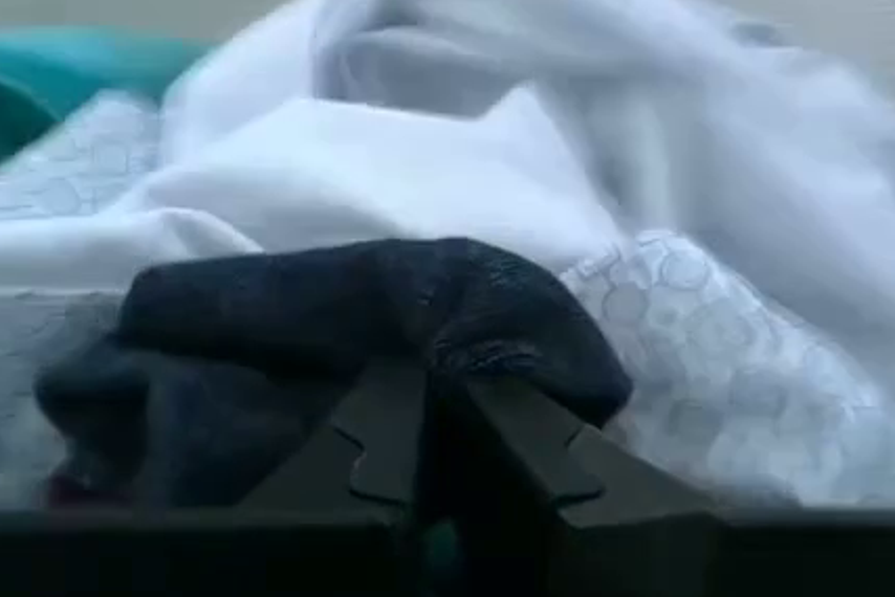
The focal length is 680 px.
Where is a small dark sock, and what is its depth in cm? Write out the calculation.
Position in the image: (328, 336)
Edge pixels: (47, 415), (579, 305)
Apparent span = sqrt((579 - 47)^2 + (415 - 305)^2) = 543 px
Real span ≈ 7.4 cm
Distance from the camera = focal length * real span / apparent span = 680 * 7.4 / 543 = 9.3 cm
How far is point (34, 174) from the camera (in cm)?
11.9
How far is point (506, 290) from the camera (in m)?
0.089
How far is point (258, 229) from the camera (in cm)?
10.7
